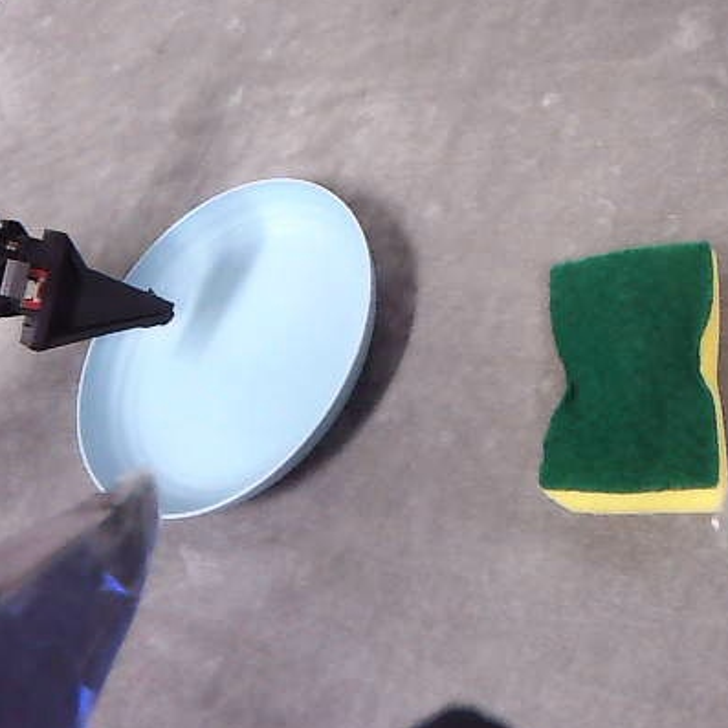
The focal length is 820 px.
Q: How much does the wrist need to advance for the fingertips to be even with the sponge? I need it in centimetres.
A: 15.3 centimeters
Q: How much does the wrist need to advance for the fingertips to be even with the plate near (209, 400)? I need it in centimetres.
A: 30.2 centimeters
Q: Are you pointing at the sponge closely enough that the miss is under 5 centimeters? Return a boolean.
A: false
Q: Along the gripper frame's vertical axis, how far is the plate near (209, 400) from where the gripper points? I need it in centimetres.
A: down by 12.6 centimeters
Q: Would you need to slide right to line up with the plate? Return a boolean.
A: false
